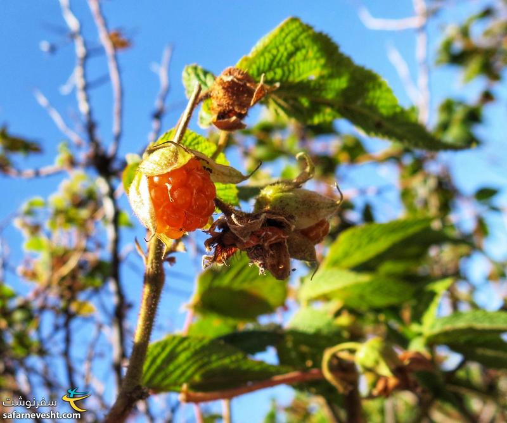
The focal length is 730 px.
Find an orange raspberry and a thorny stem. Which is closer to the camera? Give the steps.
Orange raspberry: at (182, 199), depth ≈ 12.3 cm
Thorny stem: at (254, 386), depth ≈ 16.4 cm
Depths: 12.3 < 16.4
Closer: orange raspberry
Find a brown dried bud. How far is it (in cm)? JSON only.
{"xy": [251, 239], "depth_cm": 12.7}
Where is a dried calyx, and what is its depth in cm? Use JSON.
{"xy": [274, 227], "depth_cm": 13.0}
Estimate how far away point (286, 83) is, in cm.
15.6
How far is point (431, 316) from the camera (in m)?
0.198
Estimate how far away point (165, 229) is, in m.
0.125
